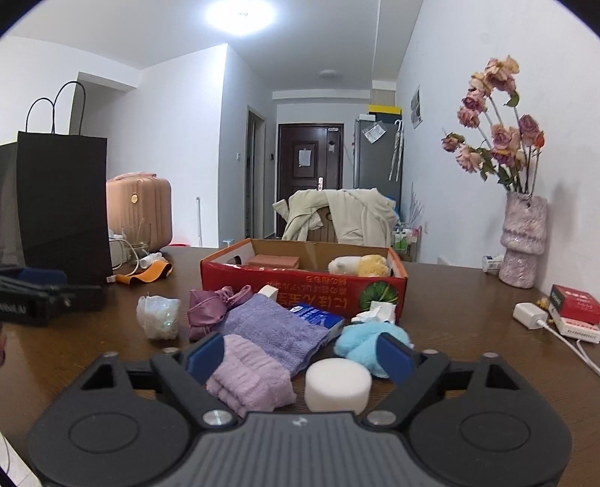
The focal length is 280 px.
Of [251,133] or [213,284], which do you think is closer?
[213,284]

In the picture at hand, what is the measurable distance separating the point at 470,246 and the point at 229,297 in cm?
110.8

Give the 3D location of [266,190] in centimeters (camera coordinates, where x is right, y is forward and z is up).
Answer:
(-60.3, 459.3, 135.4)

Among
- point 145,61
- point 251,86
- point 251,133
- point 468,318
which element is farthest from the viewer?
point 251,133

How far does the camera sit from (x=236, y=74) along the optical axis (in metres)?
2.792

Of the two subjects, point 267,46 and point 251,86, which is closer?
point 267,46

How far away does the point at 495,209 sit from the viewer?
0.841 m

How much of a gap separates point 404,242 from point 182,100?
9.520 feet

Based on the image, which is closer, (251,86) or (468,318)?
(468,318)

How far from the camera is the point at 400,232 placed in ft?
6.594

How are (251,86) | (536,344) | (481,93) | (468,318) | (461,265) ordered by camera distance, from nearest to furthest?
(536,344)
(468,318)
(481,93)
(461,265)
(251,86)

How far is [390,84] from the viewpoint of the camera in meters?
3.097

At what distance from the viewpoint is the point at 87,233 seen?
1.441 ft

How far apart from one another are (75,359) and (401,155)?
3.261 meters

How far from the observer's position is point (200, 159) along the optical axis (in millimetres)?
2801

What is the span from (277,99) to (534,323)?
5.029 meters

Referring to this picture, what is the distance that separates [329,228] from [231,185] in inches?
91.61

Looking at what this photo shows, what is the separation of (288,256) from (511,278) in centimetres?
58.2

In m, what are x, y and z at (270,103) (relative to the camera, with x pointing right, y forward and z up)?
(-0.549, 4.194, 2.887)

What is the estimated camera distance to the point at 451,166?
1317 millimetres

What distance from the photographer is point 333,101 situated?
4.256 metres

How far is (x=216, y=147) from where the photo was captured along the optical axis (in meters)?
2.739

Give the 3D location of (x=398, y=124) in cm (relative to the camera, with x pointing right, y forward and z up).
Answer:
(110.3, 273.9, 165.9)
